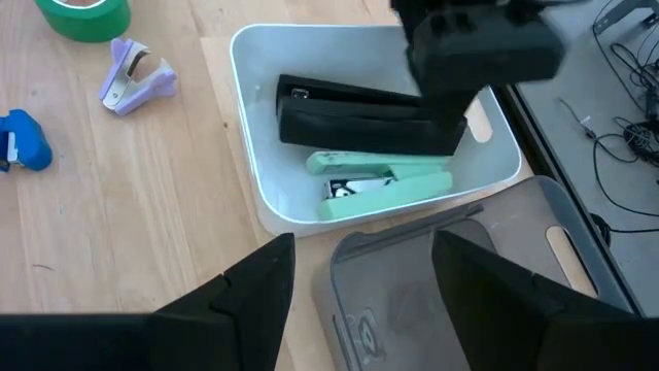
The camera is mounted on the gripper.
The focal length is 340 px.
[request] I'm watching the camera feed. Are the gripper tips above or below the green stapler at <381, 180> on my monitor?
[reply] The gripper tips appear below the green stapler at <381, 180> in the shot.
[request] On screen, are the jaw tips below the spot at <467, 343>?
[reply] No.
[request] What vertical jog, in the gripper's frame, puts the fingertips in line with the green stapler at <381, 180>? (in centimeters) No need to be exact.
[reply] The up/down offset of the green stapler at <381, 180> from the tool axis, in the gripper frame, is 3 cm down.
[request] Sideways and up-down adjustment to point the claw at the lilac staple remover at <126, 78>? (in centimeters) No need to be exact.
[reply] The end effector points straight at the lilac staple remover at <126, 78> after shifting 16 cm left and 4 cm up.
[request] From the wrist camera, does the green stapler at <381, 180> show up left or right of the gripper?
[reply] To line up with the green stapler at <381, 180>, the gripper must shift right.
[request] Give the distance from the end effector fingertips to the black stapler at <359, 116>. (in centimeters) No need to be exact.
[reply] From the end effector fingertips to the black stapler at <359, 116> it is 16 cm.
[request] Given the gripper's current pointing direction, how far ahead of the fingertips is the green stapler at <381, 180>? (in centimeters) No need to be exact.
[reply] Ignoring sideways offset, the green stapler at <381, 180> is ahead of the fingertips along the approach axis by 15 cm.
